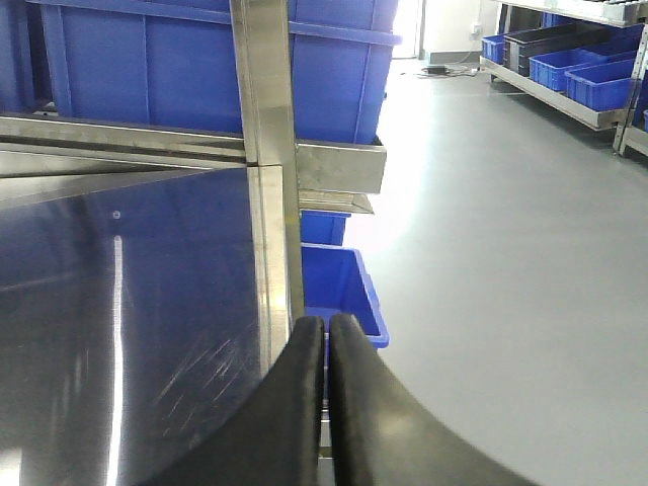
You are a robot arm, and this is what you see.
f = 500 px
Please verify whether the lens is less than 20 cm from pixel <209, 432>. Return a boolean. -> False
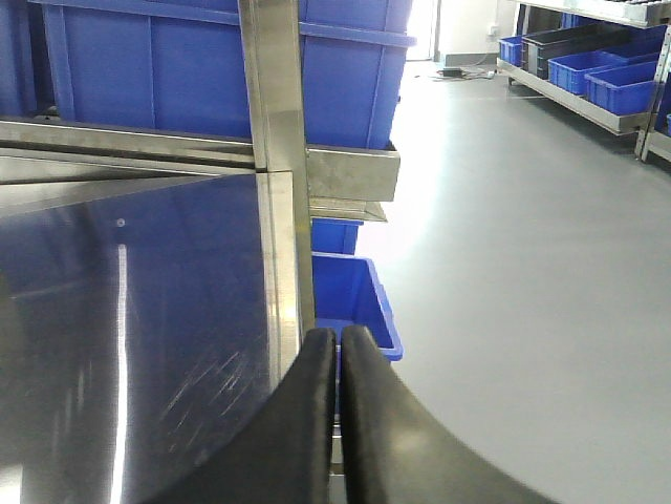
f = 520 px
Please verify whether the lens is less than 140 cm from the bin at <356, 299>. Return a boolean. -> True
